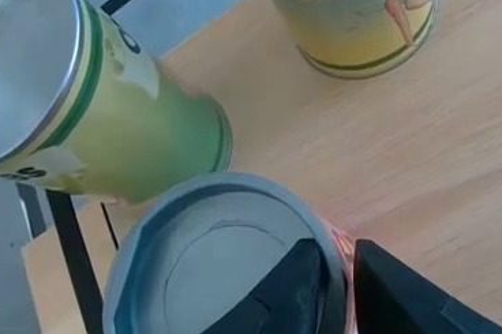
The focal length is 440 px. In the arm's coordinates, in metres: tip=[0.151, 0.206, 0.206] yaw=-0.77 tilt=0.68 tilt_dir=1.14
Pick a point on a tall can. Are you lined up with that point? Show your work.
Tall can: at (47, 107)
Spot straight below the gripper: (332, 259)
Gap right in the image ≈ -0.082 m
Gap up in the image ≈ 0.047 m
Image right, in the arm's axes = (cos(yaw), sin(yaw)) = (cos(-0.77), sin(-0.77)) = (0.718, -0.696)
Image up, in the arm's axes = (-sin(yaw), cos(yaw)) = (0.696, 0.718)
Move = gap right × image right + gap up × image up = -0.082 × (0.718, -0.696) + 0.047 × (0.696, 0.718) = (-0.026, 0.091) m
New position = tip + move = (0.151, 0.206) + (-0.026, 0.091) = (0.125, 0.297) m
Length of the move = √((-0.026)² + 0.091²) = 0.095 m
Lined up (within 0.02 m)? 0.095 ≥ 0.02, so no
